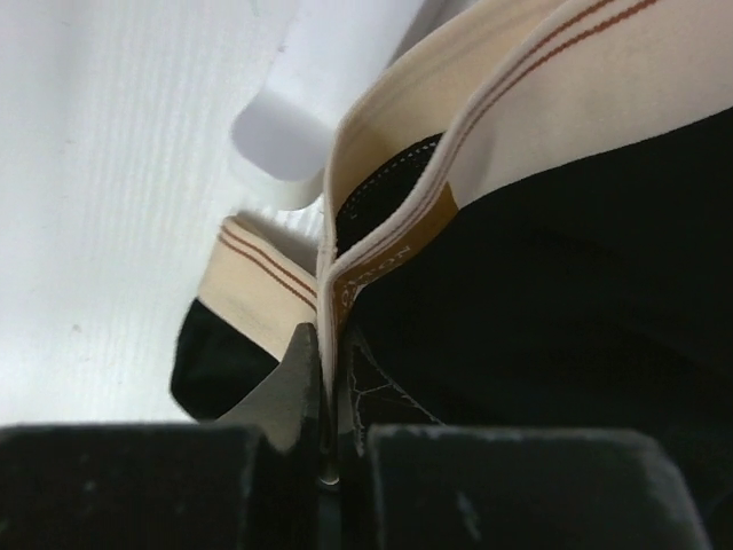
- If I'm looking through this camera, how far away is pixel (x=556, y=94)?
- That's 13.2 centimeters.
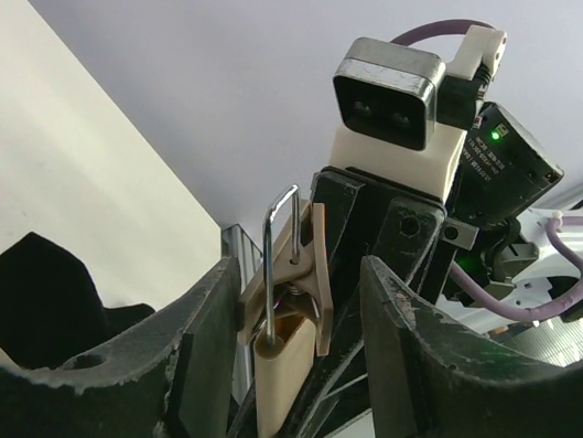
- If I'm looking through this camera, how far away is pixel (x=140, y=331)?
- That's 8.9 centimeters.
